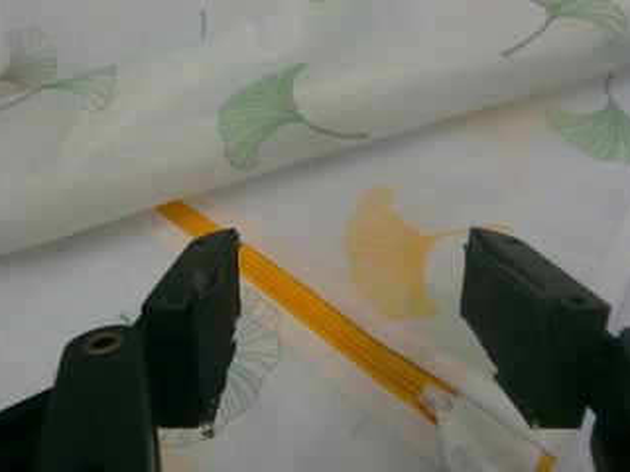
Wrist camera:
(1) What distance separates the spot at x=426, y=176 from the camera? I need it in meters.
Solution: 0.177 m or so.
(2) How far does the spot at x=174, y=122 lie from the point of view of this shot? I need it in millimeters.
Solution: Approximately 163 mm.
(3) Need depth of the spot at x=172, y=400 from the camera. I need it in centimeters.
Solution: Around 7.1 cm.
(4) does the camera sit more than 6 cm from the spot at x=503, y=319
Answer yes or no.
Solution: yes
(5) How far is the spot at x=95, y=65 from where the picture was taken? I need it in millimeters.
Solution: That's 232 mm.
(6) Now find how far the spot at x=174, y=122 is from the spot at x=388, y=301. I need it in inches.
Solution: The distance is about 4.1 in.
